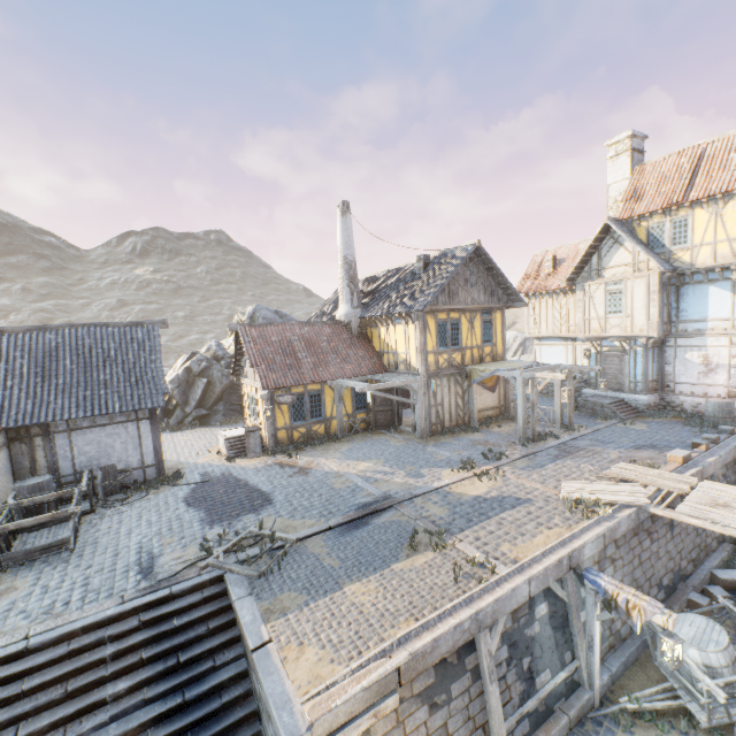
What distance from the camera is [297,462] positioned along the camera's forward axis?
14953 millimetres

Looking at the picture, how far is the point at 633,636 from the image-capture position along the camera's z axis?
30.3 ft

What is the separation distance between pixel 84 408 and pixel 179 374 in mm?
11632

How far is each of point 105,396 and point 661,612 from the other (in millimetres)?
15836

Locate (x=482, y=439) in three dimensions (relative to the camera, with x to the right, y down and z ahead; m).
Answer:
(5.08, 3.19, 16.34)

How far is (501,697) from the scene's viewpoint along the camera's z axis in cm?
693

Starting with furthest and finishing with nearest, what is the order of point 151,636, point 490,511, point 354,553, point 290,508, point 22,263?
point 22,263 → point 290,508 → point 490,511 → point 354,553 → point 151,636

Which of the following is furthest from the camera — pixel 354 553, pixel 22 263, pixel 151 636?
pixel 22 263

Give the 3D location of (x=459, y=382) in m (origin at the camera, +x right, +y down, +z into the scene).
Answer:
(4.49, 0.71, 18.06)

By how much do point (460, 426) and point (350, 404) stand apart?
218 inches

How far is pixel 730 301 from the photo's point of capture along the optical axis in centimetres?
1622

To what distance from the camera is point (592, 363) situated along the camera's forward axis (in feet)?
68.4

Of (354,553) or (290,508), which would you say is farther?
(290,508)

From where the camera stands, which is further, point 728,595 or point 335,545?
point 728,595

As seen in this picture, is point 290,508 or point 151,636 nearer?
point 151,636

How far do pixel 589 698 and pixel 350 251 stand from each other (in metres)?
18.9

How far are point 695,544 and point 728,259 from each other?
12116mm

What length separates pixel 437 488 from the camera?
38.3ft

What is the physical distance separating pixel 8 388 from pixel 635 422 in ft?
81.4

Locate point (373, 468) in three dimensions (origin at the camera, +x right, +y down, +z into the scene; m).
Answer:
(0.19, 3.77, 13.79)

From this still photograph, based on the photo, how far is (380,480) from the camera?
500 inches

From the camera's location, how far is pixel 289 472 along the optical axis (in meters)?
14.0

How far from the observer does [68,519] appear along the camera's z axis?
35.6 feet
